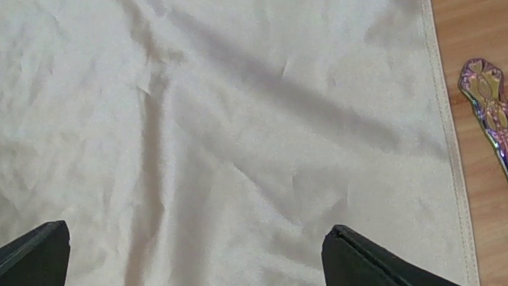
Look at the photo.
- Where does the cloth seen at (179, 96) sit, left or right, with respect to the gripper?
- Left, as far as I can tell.
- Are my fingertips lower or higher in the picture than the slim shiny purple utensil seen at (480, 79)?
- The fingertips are lower in the picture.
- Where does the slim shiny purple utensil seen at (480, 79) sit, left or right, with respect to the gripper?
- Right, as far as I can tell.
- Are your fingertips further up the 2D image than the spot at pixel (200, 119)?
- No.
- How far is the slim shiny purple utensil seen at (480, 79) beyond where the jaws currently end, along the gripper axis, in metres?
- Around 0.18 metres forward.
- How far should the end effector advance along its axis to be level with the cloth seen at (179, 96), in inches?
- 9 inches.
